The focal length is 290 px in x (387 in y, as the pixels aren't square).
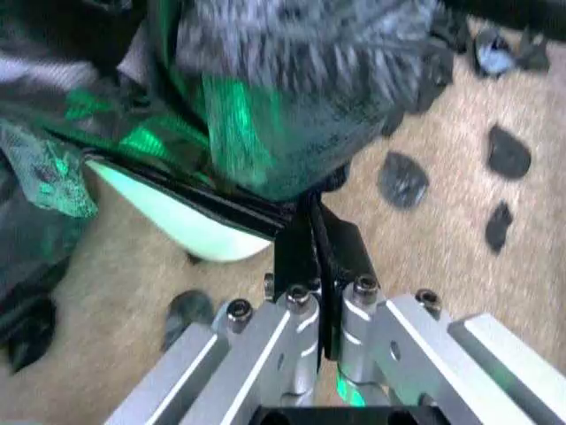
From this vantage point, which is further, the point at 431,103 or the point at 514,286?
the point at 431,103

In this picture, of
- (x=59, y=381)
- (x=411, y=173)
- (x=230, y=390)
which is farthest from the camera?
(x=411, y=173)

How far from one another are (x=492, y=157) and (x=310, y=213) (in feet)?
1.31

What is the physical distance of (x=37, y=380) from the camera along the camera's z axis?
12.70 inches

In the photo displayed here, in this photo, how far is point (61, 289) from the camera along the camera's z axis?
0.35 metres

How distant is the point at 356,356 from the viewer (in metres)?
0.09

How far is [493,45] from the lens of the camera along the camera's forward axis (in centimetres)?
42.9

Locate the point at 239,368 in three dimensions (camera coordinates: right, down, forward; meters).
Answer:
(-0.009, 0.026, 0.063)

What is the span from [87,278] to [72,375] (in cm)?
8.4

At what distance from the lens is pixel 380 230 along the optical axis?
37.5 centimetres

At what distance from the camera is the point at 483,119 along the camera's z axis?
16.42 inches

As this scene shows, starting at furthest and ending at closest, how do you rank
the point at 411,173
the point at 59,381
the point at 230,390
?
the point at 411,173
the point at 59,381
the point at 230,390

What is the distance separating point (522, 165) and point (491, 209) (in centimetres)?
7.5

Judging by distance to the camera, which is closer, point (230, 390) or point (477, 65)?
point (230, 390)

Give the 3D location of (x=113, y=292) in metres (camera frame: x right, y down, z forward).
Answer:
(-0.201, 0.073, 0.348)

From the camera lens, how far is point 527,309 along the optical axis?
13.29 inches

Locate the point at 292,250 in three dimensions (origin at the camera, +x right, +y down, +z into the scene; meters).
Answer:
(0.005, 0.010, 0.107)

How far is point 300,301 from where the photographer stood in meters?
0.09

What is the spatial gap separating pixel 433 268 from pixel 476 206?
0.09 metres

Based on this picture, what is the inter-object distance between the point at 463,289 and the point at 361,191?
0.15 metres

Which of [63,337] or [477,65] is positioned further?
[477,65]

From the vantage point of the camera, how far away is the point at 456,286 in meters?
0.35
